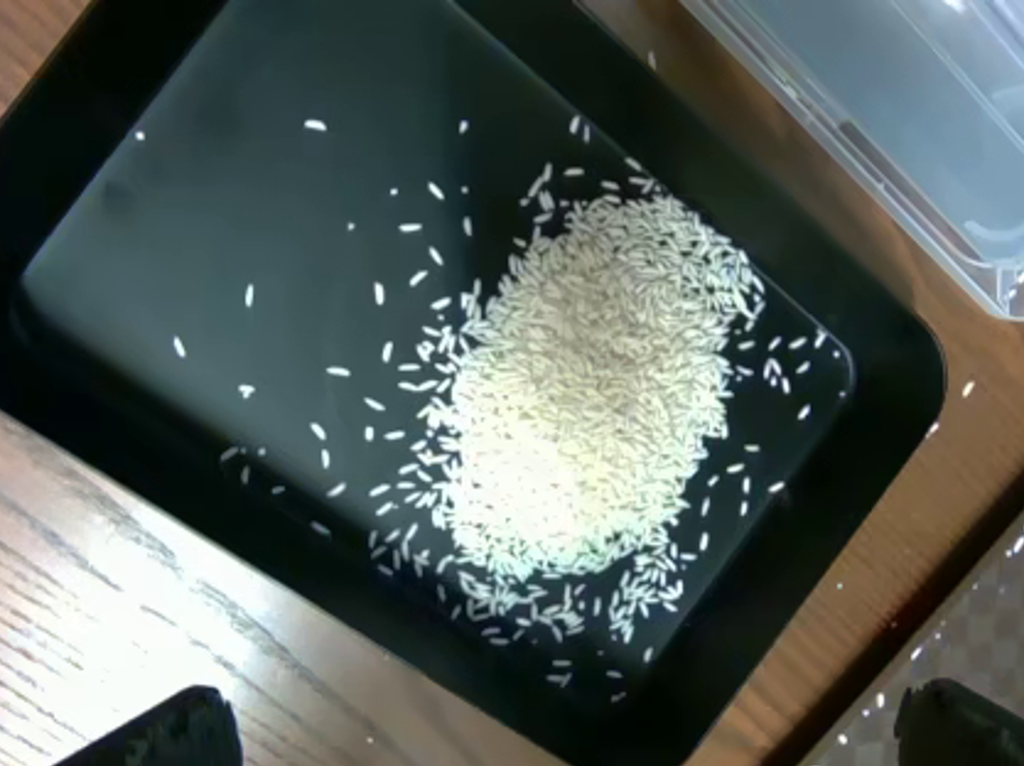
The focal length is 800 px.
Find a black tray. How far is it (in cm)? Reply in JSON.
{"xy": [151, 195], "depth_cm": 24.6}
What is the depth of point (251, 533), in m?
0.255
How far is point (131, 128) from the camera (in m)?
0.243
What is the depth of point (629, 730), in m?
0.294
